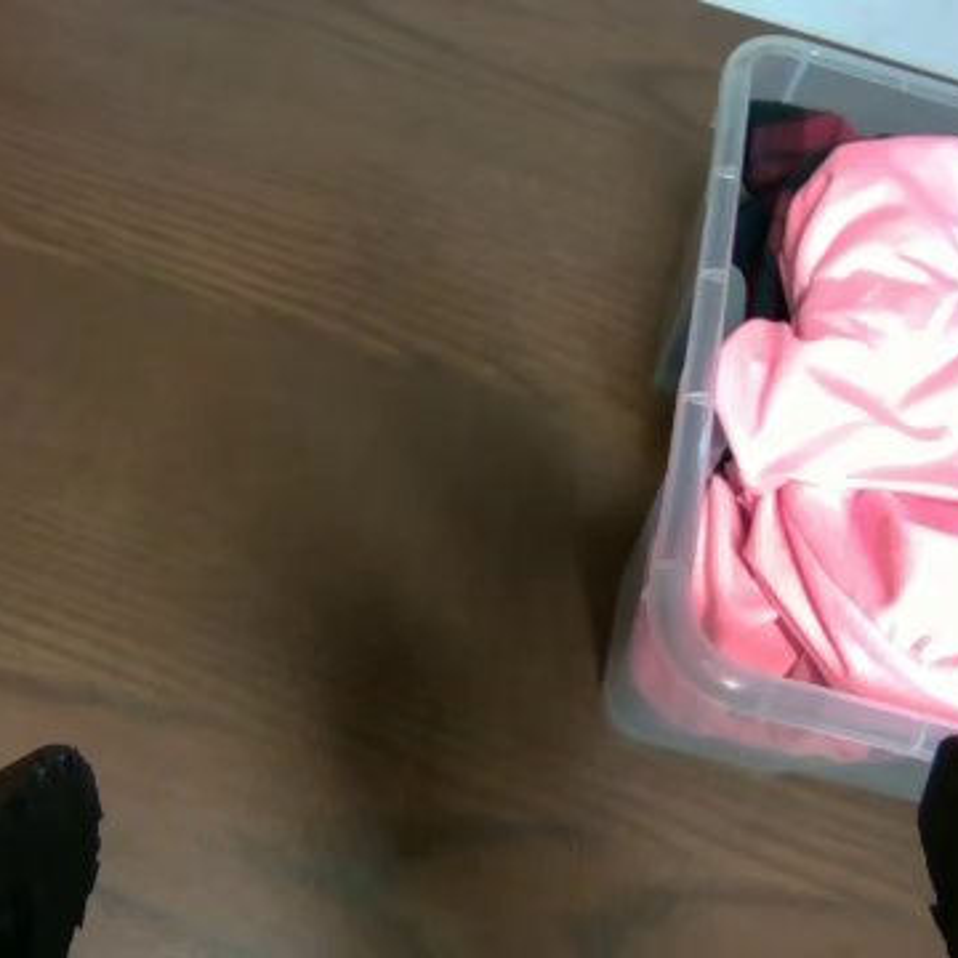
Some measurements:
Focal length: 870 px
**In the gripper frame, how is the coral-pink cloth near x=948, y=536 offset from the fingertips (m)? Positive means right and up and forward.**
+0.126, -0.046, +0.135

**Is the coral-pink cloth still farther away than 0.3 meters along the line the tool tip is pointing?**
No

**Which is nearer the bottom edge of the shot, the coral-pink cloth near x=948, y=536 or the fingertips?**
The fingertips

